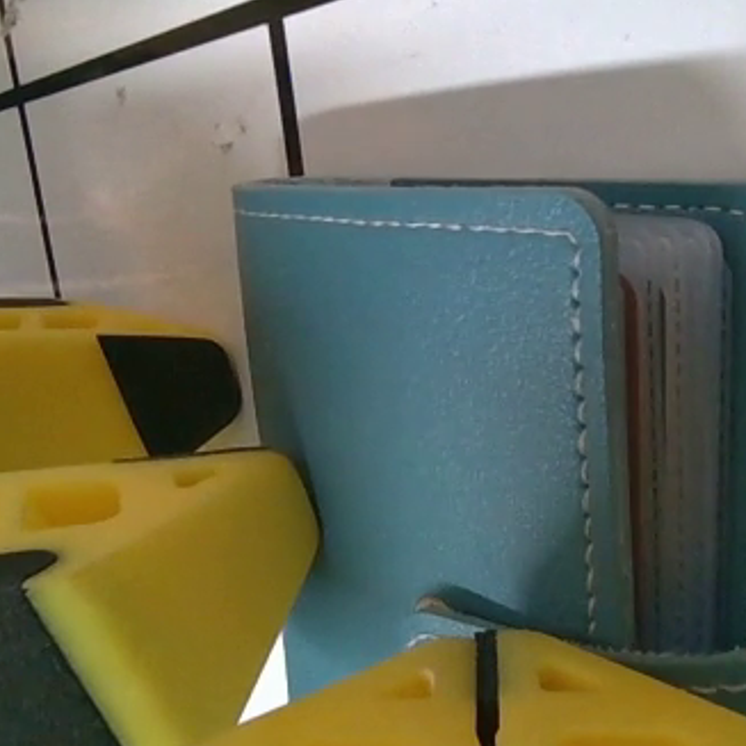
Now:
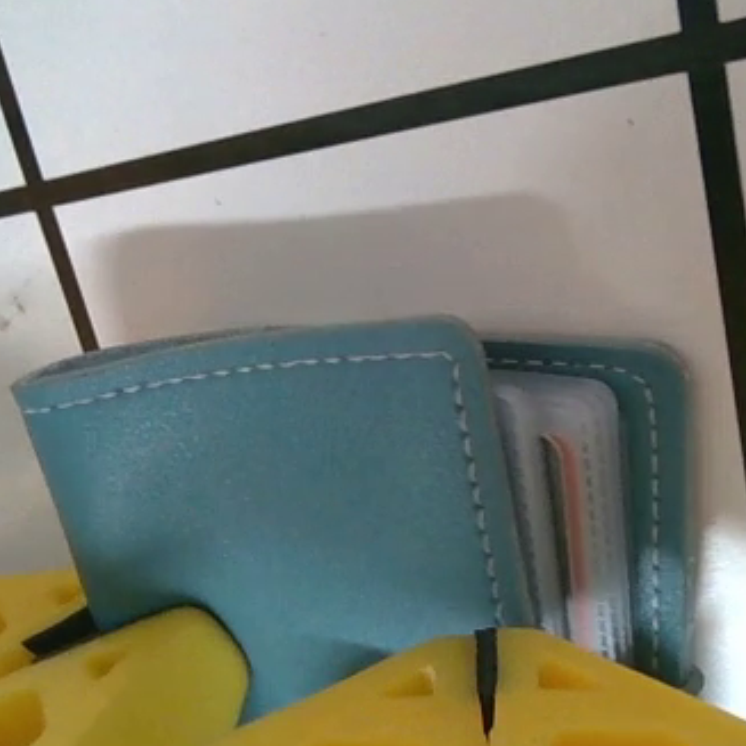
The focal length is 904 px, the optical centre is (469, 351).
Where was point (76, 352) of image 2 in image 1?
[283, 178]
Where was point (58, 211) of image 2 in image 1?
[286, 22]
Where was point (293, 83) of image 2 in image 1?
out of view
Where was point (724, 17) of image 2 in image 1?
out of view
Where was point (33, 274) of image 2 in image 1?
[257, 93]
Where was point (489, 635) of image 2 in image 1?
on the gripper
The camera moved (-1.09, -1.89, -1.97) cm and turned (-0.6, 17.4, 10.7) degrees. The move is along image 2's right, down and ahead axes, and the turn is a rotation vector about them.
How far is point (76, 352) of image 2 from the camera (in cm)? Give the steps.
Same point in image 1: (283, 178)
Lens distortion: small
Without the rotation = (283, 178) rotated by (0.6, -17.4, -10.7) degrees = (-67, 216)
Shift in x = -67 - 76 = -143 px
Pixels from centre = -67 - 469 = -536 px
Depth = (focal length * move right - pixels from centre * move ahead) / shift = (904 * (-1.09) - (-536) * (-1.97)) / (-143) = (-985.36 - 1055.92) / (-143) = -2041.28 / (-143) = 14.3 cm
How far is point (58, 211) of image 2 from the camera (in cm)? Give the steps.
Same point in image 1: (286, 22)
Lens distortion: small
Without the rotation = (286, 22) rotated by (0.6, -17.4, -10.7) degrees = (-100, 40)
Shift in y = 40 - 211 = -171 px
Pixels from centre = 40 - 351 = -311 px
Depth = (focal length * move down - pixels from centre * move ahead) / shift = (904 * (-1.89) - (-311) * (-1.97)) / (-171) = (-1708.56 - 612.67) / (-171) = -2321.23 / (-171) = 13.6 cm
